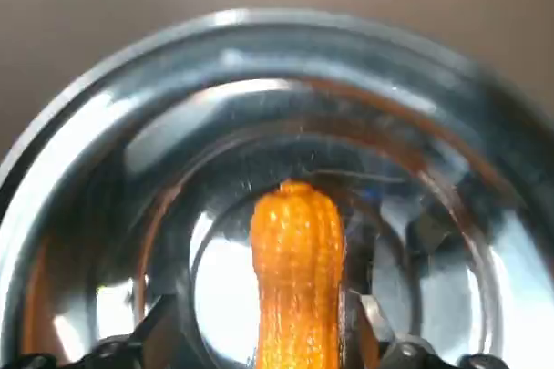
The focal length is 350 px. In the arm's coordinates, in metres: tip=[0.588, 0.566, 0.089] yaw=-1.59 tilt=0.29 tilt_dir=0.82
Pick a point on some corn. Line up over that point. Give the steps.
Corn: pixel (298, 279)
Spot straight below the gripper: (270, 302)
Gap right in the picture ≈ 0.018 m
Gap up in the picture ≈ 0.016 m
Picture right, in the arm's axes = (cos(yaw), sin(yaw)) = (cos(-1.59), sin(-1.59)) = (-0.019, -1.000)
Picture up, in the arm's axes = (-sin(yaw), cos(yaw)) = (1.000, -0.019)
Move = gap right · picture right + gap up · picture up = 0.018 · (-0.019, -1.000) + 0.016 · (1.000, -0.019) = (0.016, -0.018) m
Target = tip + move = (0.588, 0.566) + (0.016, -0.018) = (0.604, 0.548) m
Distance to move = √(0.016² + (-0.018)²) = 0.024 m
Lined up to begin with (within 0.02 m)? 0.024 ≥ 0.02, so no
